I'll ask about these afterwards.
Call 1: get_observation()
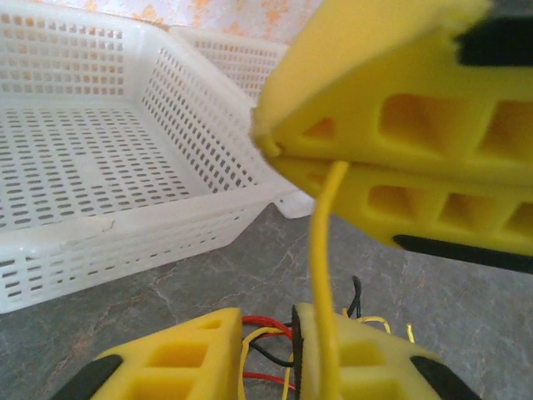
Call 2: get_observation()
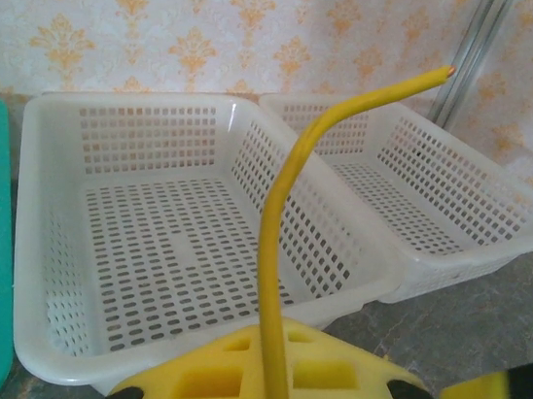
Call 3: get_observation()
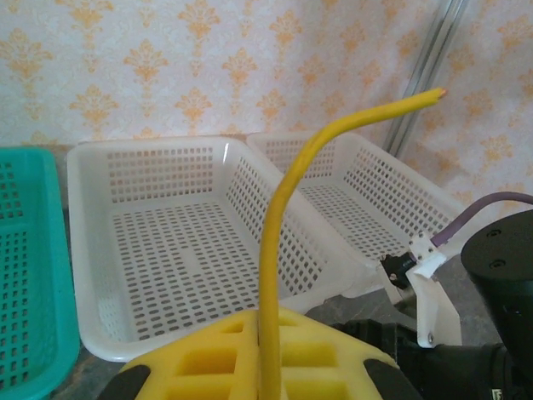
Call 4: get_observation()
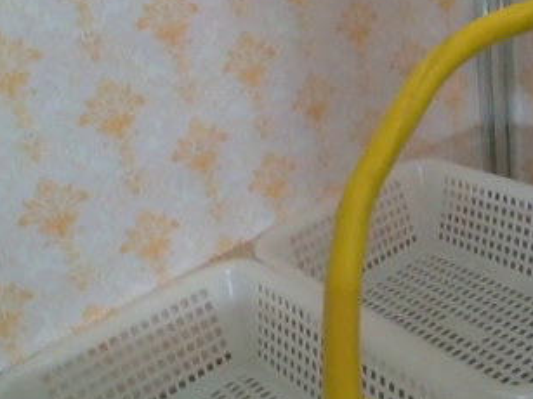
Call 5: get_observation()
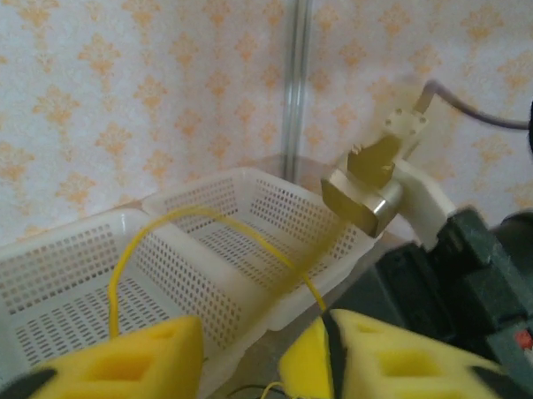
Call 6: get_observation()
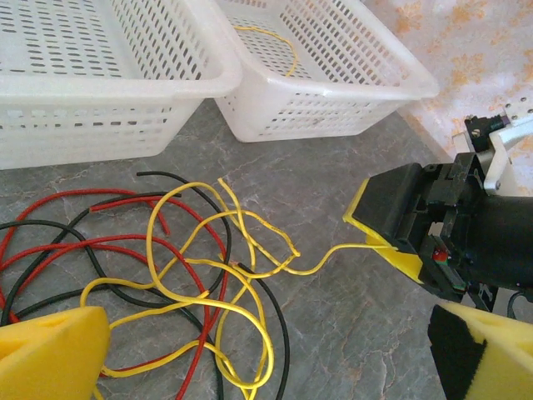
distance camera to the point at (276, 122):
31.0 cm
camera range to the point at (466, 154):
19.8 cm
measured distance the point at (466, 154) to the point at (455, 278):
7.6 cm
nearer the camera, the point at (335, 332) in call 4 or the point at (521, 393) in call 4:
the point at (335, 332) in call 4
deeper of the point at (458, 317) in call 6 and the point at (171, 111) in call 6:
the point at (171, 111) in call 6
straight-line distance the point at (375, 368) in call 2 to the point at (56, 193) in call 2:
35.4 cm
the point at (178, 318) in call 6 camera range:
21.9 cm
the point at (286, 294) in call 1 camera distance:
29.7 cm
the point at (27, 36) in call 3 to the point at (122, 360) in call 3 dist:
37.8 cm
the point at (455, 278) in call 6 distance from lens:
19.8 cm
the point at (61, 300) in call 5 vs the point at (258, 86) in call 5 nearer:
the point at (61, 300) in call 5
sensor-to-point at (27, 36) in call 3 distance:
37.9 cm
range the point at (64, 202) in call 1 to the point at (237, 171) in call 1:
15.8 cm
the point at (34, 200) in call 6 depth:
22.6 cm
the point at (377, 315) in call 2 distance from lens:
39.1 cm
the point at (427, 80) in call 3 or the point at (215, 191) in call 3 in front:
the point at (215, 191) in call 3
